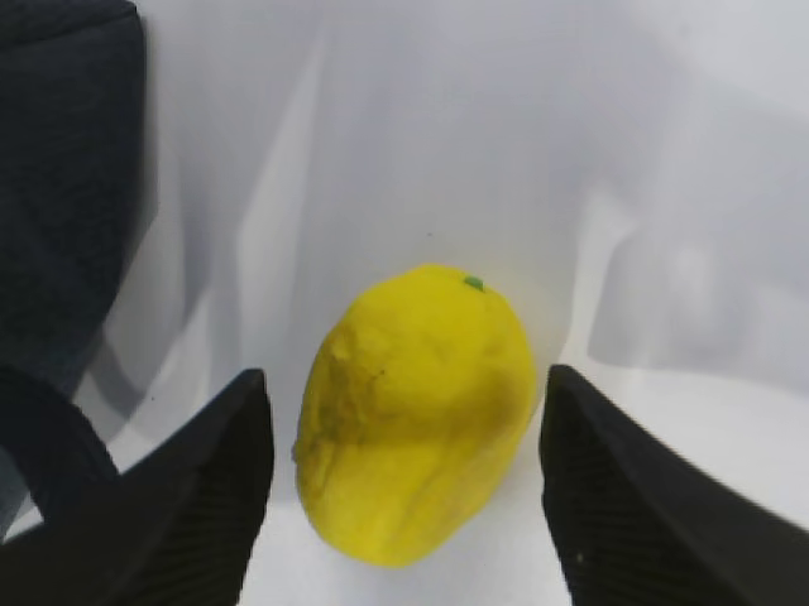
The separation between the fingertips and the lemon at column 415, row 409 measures 0.3 cm.
